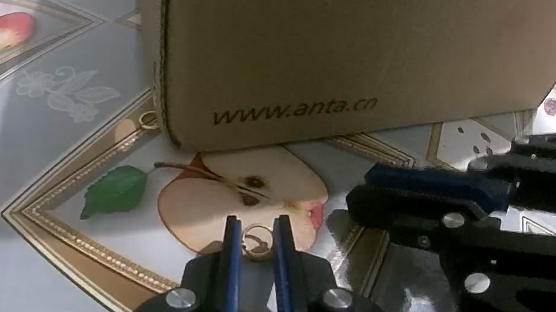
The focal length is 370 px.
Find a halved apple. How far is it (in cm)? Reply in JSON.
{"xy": [255, 186], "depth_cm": 14.8}
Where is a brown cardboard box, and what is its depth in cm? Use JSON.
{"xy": [308, 1], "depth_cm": 10.1}
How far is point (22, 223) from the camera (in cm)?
11.6
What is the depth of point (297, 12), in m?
0.10
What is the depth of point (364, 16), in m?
0.12
